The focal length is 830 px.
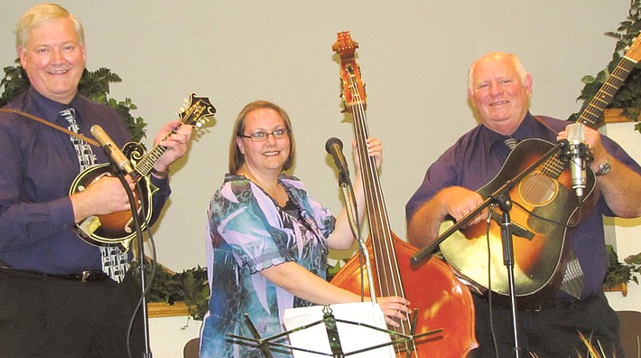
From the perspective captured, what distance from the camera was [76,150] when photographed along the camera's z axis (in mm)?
2970

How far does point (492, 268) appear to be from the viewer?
318 centimetres

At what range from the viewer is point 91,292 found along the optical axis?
286cm

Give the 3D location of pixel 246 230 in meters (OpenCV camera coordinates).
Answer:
(-0.27, 0.19, 2.99)

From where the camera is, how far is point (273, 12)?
5397 millimetres

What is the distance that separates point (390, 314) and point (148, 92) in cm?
305

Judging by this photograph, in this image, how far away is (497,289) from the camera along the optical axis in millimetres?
3171

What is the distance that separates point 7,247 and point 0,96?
2.18 meters

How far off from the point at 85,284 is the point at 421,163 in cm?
297

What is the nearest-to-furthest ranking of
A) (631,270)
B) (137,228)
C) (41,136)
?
(137,228) → (41,136) → (631,270)

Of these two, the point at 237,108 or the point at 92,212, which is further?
the point at 237,108

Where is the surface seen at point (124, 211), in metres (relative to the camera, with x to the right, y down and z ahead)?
(-0.69, 0.11, 2.89)

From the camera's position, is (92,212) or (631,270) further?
(631,270)

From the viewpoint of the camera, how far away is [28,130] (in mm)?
2894

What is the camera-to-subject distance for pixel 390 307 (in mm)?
2716

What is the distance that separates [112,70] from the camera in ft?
17.3

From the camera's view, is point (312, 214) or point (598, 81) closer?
point (312, 214)

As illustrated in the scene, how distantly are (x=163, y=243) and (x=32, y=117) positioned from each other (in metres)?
2.35

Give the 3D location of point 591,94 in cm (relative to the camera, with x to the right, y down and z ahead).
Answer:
(162, -50, 494)

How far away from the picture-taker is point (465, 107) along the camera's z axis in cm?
545

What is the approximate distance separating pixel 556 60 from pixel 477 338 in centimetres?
277

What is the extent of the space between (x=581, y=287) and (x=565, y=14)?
285 cm

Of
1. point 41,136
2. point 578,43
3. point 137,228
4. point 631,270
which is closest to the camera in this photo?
point 137,228
